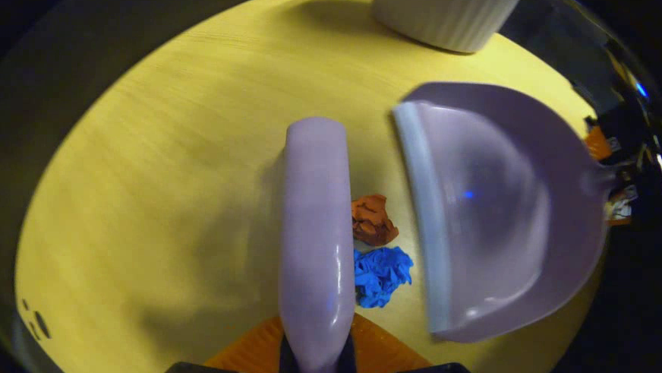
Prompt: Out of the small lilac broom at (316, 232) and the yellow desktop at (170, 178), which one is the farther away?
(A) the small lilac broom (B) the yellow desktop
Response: (B)

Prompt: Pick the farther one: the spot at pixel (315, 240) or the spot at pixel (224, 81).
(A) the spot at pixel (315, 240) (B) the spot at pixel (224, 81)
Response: (B)

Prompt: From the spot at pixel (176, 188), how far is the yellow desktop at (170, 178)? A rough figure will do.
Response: 11 millimeters.

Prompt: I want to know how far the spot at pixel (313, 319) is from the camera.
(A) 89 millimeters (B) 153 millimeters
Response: (A)

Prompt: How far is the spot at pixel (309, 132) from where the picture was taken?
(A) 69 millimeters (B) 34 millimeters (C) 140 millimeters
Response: (C)

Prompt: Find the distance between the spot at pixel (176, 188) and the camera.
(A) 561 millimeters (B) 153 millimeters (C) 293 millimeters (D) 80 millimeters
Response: (B)

